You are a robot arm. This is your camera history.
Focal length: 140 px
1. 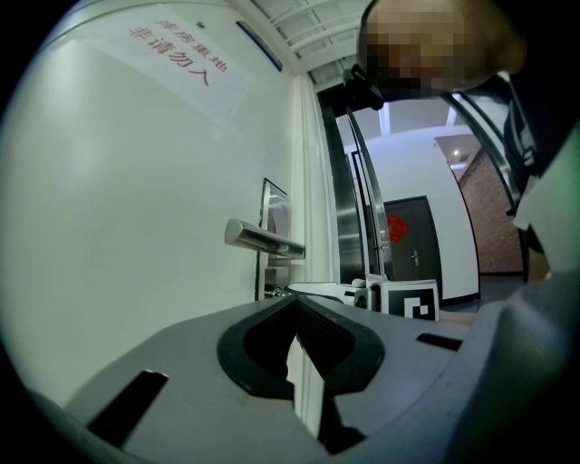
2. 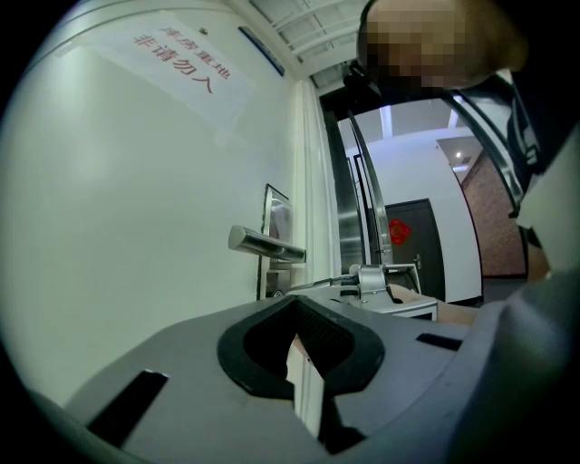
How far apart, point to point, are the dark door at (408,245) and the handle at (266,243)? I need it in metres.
2.717 metres
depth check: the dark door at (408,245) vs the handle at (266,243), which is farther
the dark door
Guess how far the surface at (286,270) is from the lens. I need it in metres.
0.246 metres
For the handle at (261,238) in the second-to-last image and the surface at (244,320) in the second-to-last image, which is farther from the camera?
the handle at (261,238) in the second-to-last image
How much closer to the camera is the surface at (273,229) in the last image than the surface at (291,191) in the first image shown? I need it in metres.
0.068 metres
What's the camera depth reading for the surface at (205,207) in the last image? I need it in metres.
0.151 metres
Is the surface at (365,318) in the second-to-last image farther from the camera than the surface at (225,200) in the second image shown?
no
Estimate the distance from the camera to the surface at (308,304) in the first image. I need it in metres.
0.091 metres
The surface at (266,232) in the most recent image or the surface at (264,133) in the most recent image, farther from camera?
the surface at (264,133) in the most recent image
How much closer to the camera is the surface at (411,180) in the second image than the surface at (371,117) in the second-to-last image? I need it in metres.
0.446 metres
